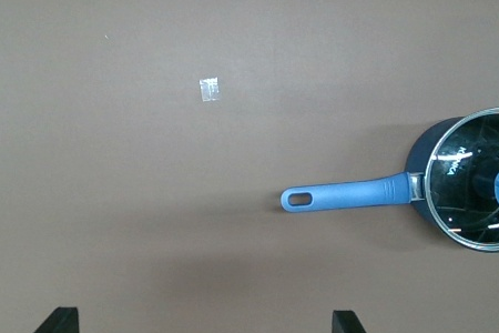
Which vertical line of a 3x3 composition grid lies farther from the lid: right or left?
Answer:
Left.
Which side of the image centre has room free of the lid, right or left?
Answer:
Left.
